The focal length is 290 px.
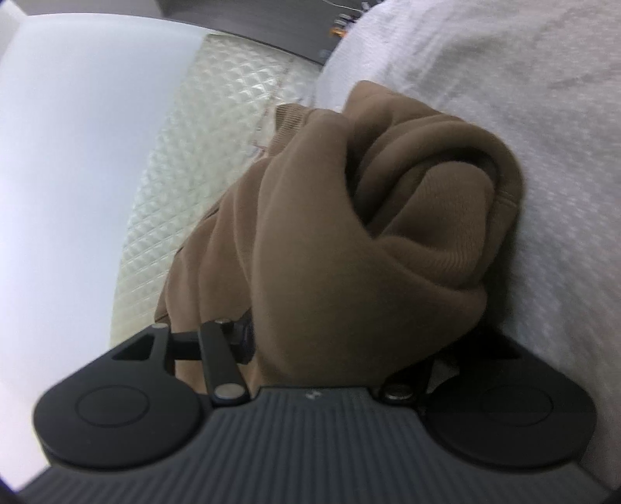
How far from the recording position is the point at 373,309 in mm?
61

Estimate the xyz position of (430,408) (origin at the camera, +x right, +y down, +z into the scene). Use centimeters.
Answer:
(2.4, 3.4, 5.1)

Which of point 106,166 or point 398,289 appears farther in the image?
point 106,166

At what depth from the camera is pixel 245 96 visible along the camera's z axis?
896mm

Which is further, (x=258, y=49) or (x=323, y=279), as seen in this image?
(x=258, y=49)

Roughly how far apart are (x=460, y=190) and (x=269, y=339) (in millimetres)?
63

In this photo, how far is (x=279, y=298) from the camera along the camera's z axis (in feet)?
0.22

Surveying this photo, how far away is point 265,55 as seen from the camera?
0.89 metres

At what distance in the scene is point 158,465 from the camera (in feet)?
0.11

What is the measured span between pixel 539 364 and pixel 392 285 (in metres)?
0.05

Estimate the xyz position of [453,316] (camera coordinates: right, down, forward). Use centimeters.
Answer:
(3.2, 1.6, 6.1)

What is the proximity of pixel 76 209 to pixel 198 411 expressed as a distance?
4.271 ft

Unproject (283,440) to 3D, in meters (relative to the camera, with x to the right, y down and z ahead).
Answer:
(-0.006, 0.036, 0.046)

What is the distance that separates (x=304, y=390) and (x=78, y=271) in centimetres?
130.7

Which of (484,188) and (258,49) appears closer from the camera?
(484,188)

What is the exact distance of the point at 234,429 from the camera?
0.155ft

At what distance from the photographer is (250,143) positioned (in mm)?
910

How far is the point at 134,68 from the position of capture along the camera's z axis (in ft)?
2.93

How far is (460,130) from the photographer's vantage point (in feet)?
0.25

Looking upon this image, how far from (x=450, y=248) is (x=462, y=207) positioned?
0.46 inches
